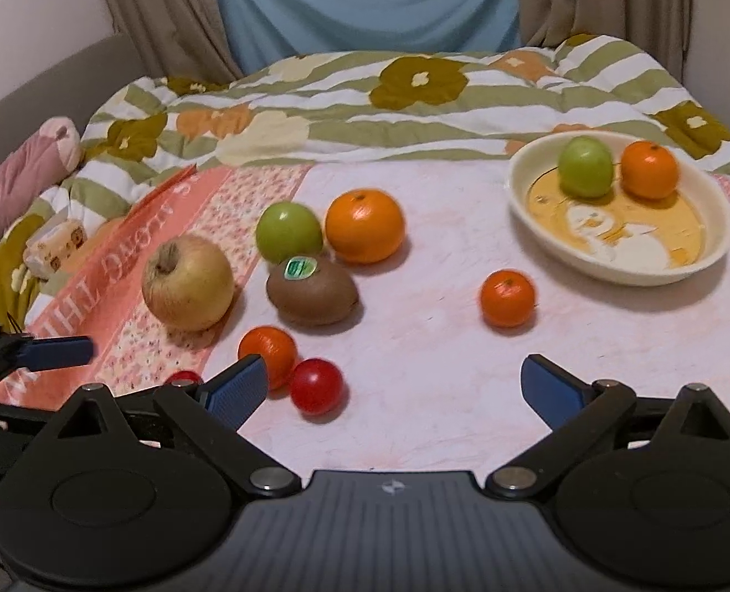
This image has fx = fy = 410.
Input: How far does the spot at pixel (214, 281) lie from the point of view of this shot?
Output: The distance between the lens and the spot at pixel (214, 281) is 27.3 centimetres.
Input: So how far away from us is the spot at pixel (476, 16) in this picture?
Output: Seen from the camera, the spot at pixel (476, 16) lies at a depth of 121.4 centimetres.
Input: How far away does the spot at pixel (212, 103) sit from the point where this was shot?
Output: From the viewpoint of this photo, the spot at pixel (212, 103) is 113.4 centimetres away.
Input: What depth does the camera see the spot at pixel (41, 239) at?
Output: From the viewpoint of this photo, the spot at pixel (41, 239) is 65.9 centimetres away.
